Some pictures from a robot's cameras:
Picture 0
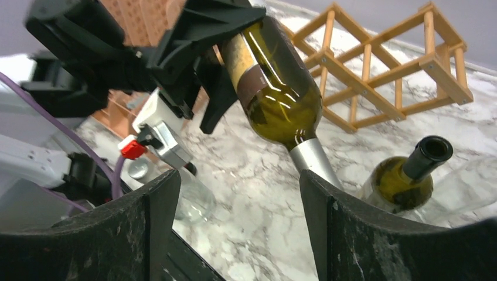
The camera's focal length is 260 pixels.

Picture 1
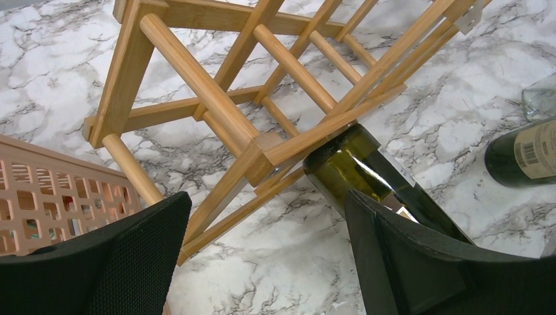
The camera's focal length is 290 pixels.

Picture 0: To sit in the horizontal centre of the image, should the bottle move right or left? left
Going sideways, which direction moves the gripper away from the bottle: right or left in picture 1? left
